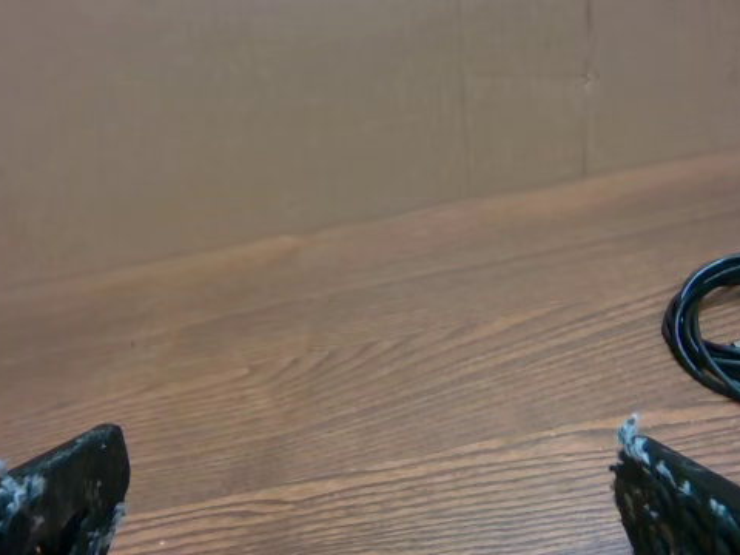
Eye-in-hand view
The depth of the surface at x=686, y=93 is 23.1in.
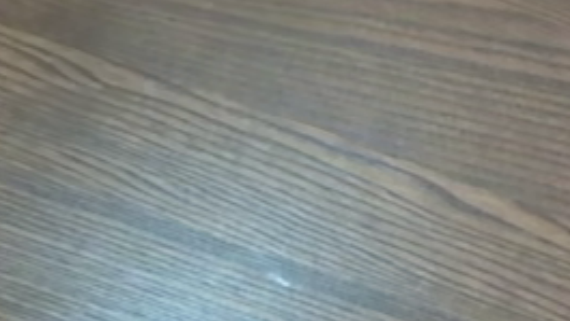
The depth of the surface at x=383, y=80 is 15.8in.
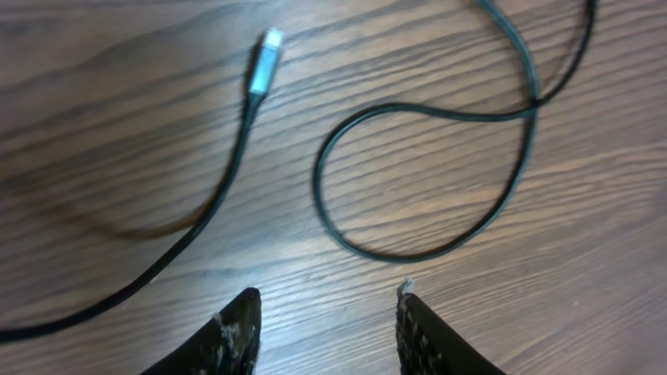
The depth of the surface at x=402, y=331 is 3.5in.
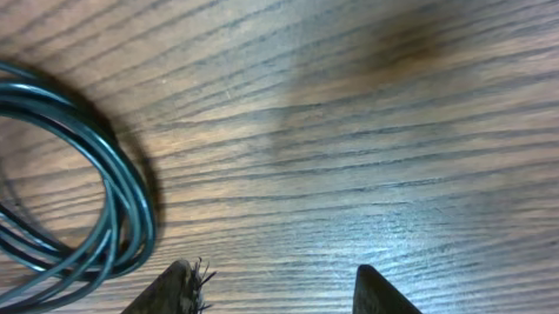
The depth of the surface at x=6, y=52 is 6.3in.
